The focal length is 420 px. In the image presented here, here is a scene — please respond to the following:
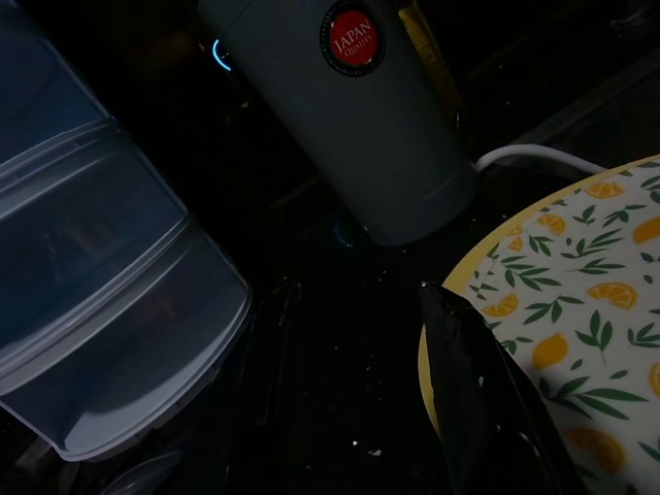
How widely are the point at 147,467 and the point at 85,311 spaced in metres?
0.125

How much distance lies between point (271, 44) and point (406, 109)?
109 millimetres

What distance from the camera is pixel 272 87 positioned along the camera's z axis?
0.319 metres

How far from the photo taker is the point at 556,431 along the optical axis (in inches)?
2.48

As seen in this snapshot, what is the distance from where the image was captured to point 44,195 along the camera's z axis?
30.6 cm

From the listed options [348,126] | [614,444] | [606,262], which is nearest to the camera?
[614,444]

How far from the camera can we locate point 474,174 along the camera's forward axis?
369 mm

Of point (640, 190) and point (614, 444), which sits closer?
point (614, 444)

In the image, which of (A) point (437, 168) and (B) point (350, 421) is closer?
(B) point (350, 421)

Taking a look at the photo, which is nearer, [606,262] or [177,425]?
[606,262]

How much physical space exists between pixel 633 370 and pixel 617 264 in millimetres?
59

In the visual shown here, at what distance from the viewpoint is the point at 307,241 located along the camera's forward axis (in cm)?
50.9

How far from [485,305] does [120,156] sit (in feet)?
1.043

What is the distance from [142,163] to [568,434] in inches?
14.71

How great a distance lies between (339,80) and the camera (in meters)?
0.300

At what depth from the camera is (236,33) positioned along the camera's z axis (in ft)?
0.987

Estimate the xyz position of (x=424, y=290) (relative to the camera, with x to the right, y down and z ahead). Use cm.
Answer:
(2.3, 1.0, 10.4)

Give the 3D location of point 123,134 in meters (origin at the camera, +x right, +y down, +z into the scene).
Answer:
(-0.186, -0.101, 0.367)

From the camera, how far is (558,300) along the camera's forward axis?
188 mm

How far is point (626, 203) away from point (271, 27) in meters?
0.244

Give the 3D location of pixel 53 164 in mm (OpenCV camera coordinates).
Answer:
(-210, -63, 310)

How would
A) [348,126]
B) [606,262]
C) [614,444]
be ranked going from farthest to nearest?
[348,126] → [606,262] → [614,444]

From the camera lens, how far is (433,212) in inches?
13.68
